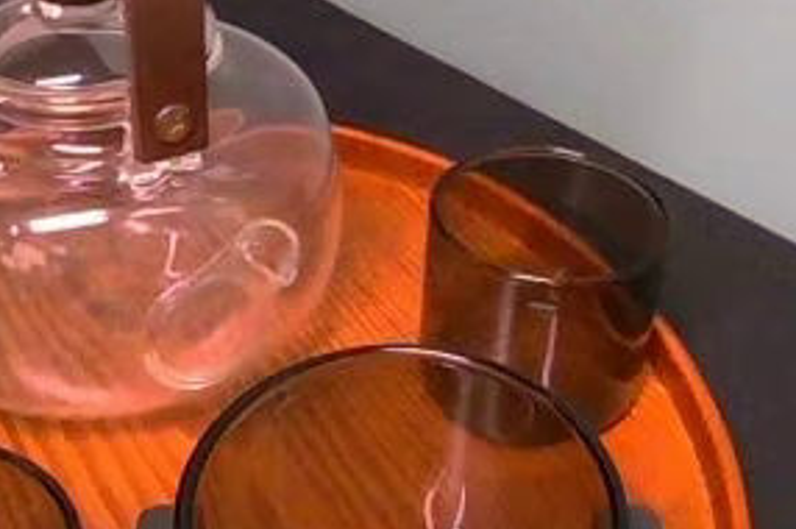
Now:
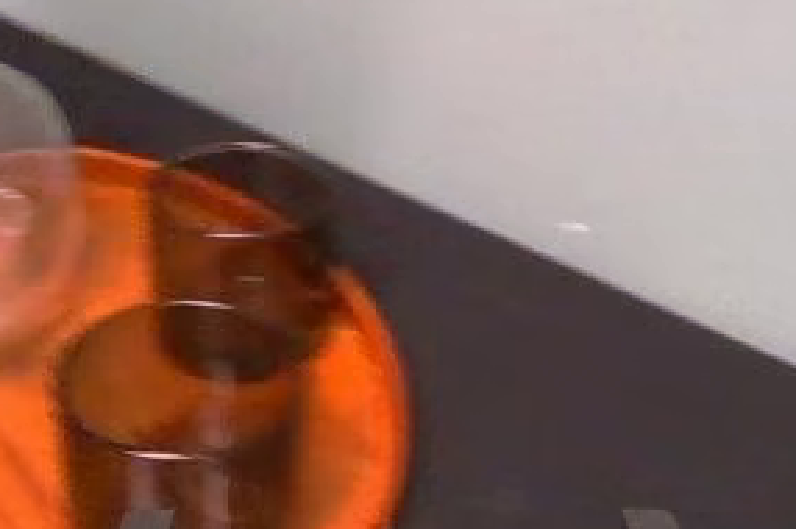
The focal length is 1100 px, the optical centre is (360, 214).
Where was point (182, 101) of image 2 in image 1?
[435, 65]
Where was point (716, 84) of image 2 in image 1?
out of view
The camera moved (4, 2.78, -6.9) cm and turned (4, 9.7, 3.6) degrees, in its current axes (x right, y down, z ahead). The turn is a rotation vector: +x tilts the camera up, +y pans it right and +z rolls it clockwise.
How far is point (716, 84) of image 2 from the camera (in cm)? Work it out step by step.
In image 1: out of view, so can't triangulate
Depth by eye: about 40.8 cm
